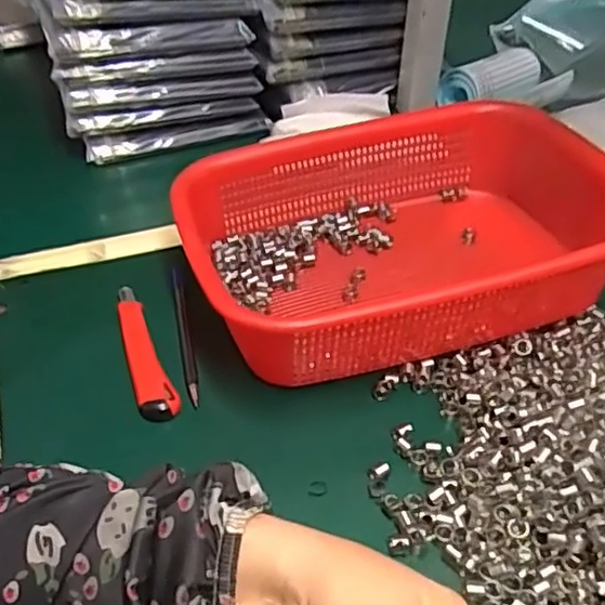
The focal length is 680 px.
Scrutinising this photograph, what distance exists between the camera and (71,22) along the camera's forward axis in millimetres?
638

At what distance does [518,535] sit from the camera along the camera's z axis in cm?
33.6

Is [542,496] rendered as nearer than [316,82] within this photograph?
Yes

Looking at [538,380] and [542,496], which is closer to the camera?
[542,496]

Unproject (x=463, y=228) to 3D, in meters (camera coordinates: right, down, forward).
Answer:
(0.121, -0.052, 0.547)

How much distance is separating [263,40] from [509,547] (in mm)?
535

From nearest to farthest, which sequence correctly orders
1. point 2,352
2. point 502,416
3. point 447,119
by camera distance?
1. point 502,416
2. point 2,352
3. point 447,119

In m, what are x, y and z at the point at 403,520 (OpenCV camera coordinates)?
(0.052, 0.116, 0.349)

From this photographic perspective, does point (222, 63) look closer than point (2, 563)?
No

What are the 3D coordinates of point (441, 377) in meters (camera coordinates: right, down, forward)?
(0.086, 0.050, 0.435)

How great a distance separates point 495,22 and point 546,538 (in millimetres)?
831

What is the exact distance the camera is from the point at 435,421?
0.411 meters

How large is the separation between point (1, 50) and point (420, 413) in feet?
2.895

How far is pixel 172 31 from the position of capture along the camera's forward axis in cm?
67.1

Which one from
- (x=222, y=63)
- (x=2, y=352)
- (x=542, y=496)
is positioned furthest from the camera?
(x=222, y=63)

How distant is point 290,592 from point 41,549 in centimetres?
10.7

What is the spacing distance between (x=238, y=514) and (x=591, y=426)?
204mm

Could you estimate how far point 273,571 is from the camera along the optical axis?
254 mm

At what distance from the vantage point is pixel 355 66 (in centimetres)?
73.8

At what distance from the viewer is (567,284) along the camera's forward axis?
1.530 feet

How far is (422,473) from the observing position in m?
0.377

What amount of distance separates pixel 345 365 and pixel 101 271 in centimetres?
22.7

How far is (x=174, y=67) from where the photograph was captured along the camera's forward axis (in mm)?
684
